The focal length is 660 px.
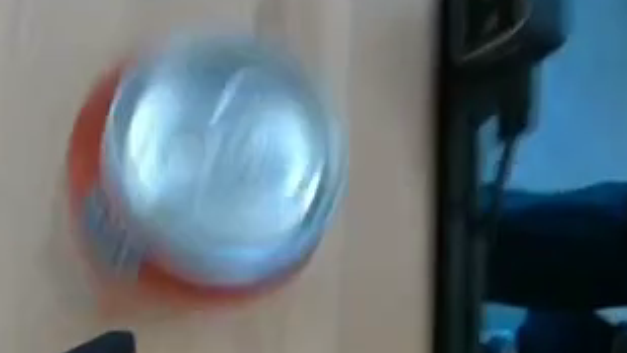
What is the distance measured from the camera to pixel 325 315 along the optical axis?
281 mm

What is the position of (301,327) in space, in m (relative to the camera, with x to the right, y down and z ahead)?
(-0.005, 0.064, 0.274)

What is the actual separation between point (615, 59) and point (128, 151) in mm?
1811

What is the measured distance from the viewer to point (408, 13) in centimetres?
34.1

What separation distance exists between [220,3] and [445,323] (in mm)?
177

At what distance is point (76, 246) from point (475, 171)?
0.19m

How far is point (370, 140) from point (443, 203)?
0.05 metres

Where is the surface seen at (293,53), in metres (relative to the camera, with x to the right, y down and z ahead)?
(-0.009, -0.055, 0.305)

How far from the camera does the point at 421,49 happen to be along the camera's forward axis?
0.34m

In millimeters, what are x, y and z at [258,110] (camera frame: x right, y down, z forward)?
(-13, -15, 153)

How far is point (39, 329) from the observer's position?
230mm

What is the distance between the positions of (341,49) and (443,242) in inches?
4.08

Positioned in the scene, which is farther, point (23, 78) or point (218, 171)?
point (23, 78)

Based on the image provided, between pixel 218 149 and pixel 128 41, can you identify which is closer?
pixel 218 149

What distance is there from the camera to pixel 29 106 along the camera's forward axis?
249 mm

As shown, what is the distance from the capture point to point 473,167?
327mm

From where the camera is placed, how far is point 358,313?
288 millimetres

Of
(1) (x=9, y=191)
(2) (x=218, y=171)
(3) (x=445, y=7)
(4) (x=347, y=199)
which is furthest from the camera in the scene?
(3) (x=445, y=7)

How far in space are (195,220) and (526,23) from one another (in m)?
0.21

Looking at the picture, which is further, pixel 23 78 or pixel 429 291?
pixel 429 291

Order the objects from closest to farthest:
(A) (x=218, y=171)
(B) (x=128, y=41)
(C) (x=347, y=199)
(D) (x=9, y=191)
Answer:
(A) (x=218, y=171)
(D) (x=9, y=191)
(B) (x=128, y=41)
(C) (x=347, y=199)

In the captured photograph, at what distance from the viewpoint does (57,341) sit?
0.761ft

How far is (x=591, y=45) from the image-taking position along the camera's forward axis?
66.90 inches
